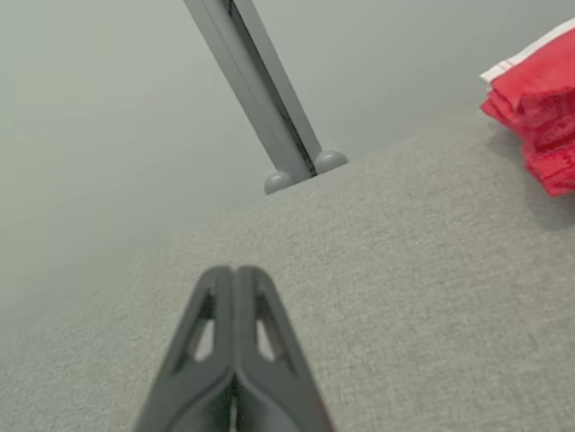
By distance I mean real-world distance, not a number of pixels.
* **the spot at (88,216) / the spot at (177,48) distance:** 272mm
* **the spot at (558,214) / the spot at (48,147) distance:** 638mm
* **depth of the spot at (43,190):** 778mm
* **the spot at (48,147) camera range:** 744mm
